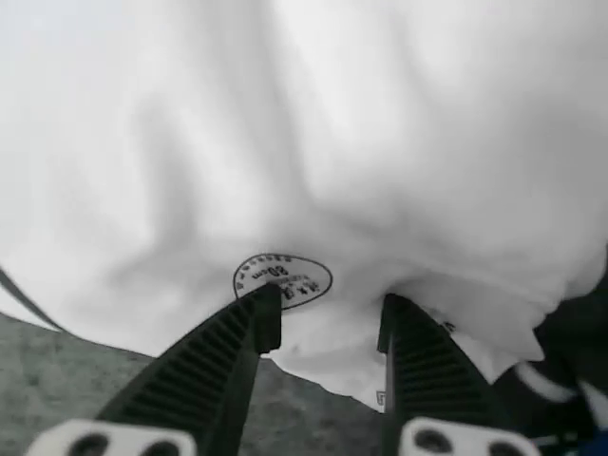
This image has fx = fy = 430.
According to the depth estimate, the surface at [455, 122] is 9.7cm from the camera.
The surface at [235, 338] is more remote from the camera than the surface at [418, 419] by 2.1cm.
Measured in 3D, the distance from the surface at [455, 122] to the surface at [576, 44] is 2.8cm.
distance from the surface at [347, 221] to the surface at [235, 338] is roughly 4.0cm
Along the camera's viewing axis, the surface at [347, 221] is 11.0cm out.
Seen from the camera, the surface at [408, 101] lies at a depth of 9.7cm.
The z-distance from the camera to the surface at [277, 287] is 12.2cm.
